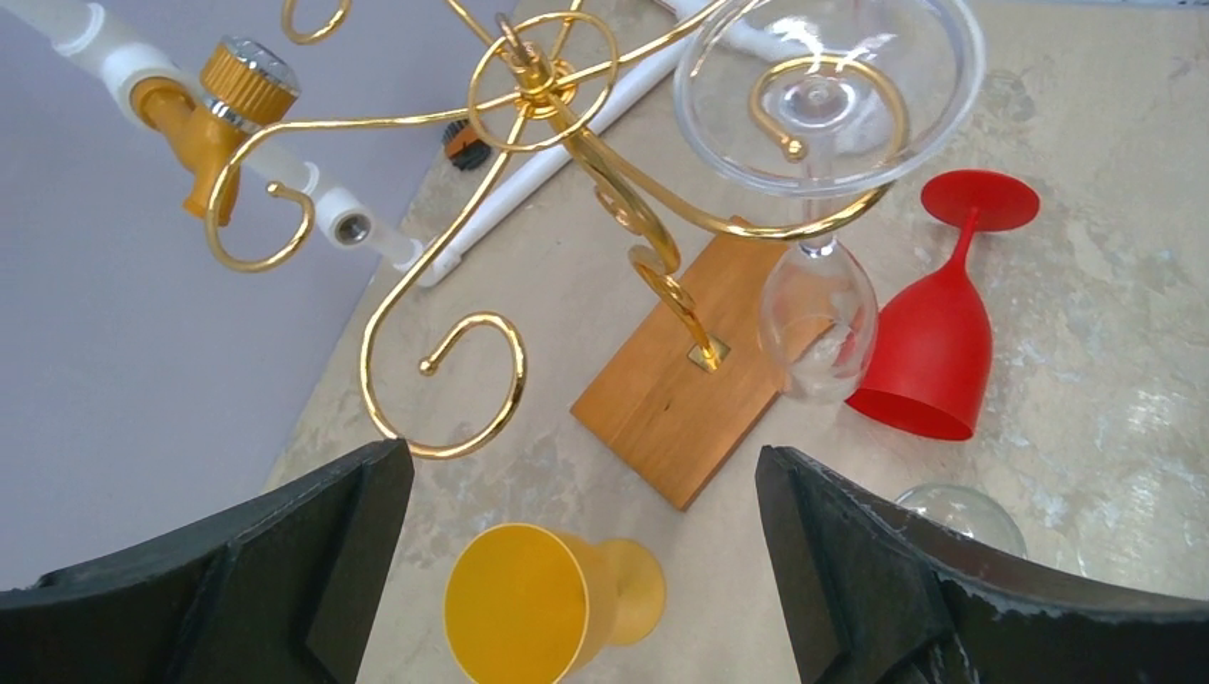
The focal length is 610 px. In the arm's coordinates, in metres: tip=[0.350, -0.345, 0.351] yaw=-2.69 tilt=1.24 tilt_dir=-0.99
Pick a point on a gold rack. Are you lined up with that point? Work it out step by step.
Gold rack: pixel (548, 77)
Spot straight below the gripper: (757, 541)
Error right in the image ≈ -0.018 m
Error up in the image ≈ 0.129 m
Image right, in the arm's axes = (cos(yaw), sin(yaw)) = (cos(-2.69), sin(-2.69)) = (-0.900, -0.436)
Image up, in the arm's axes = (-sin(yaw), cos(yaw)) = (0.436, -0.900)
Move = error right × image right + error up × image up = -0.018 × (-0.900, -0.436) + 0.129 × (0.436, -0.900) = (0.072, -0.108) m
Goal = tip + move = (0.350, -0.345) + (0.072, -0.108) = (0.422, -0.453) m
Distance to move = √(0.072² + (-0.108)²) = 0.130 m
Lined up (within 0.02 m)? 0.130 ≥ 0.02, so no
